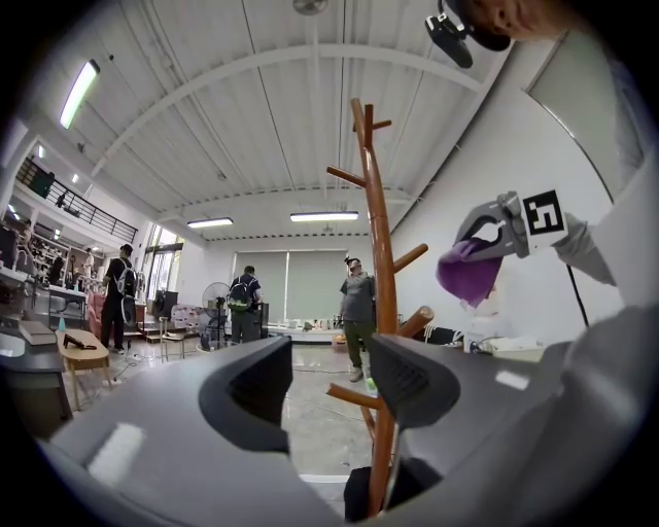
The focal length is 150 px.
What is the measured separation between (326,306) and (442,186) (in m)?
3.503

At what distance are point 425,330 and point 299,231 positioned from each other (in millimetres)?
3434

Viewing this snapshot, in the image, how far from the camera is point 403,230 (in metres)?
3.119

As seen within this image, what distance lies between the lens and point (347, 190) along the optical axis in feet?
7.779

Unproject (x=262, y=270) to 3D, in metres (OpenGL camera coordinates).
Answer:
(-1.950, -0.242, -4.039)

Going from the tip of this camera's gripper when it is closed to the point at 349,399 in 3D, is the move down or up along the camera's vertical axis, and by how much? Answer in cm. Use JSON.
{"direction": "down", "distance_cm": 13.2}

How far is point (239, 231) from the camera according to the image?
144.48 inches

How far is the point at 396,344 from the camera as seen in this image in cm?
7.3

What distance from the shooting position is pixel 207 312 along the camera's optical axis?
281.2cm

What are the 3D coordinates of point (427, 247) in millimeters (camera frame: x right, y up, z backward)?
(169, 25, -252)

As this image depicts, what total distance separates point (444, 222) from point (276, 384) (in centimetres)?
239.8

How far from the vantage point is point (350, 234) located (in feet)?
13.498

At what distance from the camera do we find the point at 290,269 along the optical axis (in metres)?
4.093

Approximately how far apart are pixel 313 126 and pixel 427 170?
159.5 centimetres

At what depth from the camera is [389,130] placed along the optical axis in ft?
4.491

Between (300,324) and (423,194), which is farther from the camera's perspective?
(300,324)

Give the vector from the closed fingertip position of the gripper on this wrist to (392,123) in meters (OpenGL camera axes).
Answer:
(0.636, 1.550, -1.170)

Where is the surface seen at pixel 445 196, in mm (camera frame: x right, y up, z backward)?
(1515, 885, -1737)

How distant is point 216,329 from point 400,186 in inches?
183.49

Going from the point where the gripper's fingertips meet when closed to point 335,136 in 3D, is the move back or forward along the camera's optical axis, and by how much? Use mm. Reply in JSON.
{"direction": "forward", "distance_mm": 1374}

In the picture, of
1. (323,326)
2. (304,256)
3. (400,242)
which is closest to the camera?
(400,242)

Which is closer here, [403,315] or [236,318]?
[236,318]

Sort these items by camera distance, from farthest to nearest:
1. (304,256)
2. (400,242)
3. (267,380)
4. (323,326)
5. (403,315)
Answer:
(304,256), (323,326), (400,242), (403,315), (267,380)

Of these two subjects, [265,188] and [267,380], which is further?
[265,188]

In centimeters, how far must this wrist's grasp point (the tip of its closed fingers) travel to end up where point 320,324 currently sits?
393.6

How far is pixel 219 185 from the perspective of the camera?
6.789 feet

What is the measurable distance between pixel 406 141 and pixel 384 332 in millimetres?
2159
